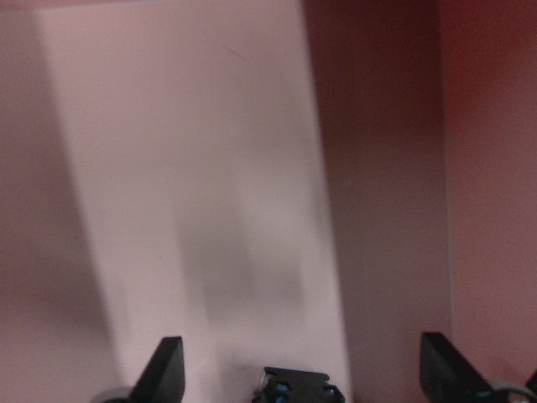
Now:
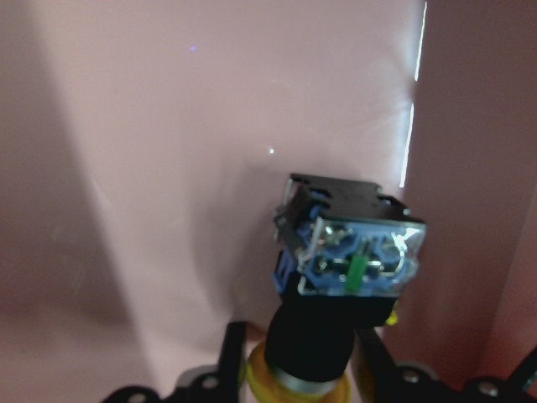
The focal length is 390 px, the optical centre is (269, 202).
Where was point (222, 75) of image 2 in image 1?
[215, 308]
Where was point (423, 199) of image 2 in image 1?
[365, 373]
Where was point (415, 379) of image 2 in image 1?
on the gripper
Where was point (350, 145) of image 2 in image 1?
[304, 341]
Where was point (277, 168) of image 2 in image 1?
[256, 361]
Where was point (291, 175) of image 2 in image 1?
[265, 368]
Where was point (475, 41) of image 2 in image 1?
[376, 270]
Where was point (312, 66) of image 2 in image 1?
[272, 297]
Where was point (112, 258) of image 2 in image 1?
out of view
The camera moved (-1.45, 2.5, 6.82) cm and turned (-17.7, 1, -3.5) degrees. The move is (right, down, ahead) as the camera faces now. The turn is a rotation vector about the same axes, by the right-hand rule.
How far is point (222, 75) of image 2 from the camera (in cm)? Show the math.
Match in image 1: (215, 308)
Lens distortion: small
Corrected for the turn = (215, 308) rotated by (17.7, -1, 3.5) degrees = (207, 182)
Parallax in y = 182 - 75 = 107 px
Pixels from centre = 182 - 202 = -20 px
Depth = (focal length × move down - pixels from centre × move ahead) / parallax = (390 × 2.5 - (-20) × 6.82) / 107 = (975 - (-136.4)) / 107 = 1111.4 / 107 = 10.4 cm
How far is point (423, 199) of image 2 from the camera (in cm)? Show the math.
Match in image 1: (365, 373)
Lens distortion: small
Corrected for the turn = (365, 373) rotated by (17.7, -1, 3.5) degrees = (344, 247)
Parallax in x = 344 - 423 = -79 px
Pixels from centre = 344 - 269 = 75 px
Depth = (focal length × move right - pixels from centre × move ahead) / parallax = (390 × (-1.45) - 75 × 6.82) / (-79) = (-565.5 - 511.5) / (-79) = -1077 / (-79) = 13.6 cm
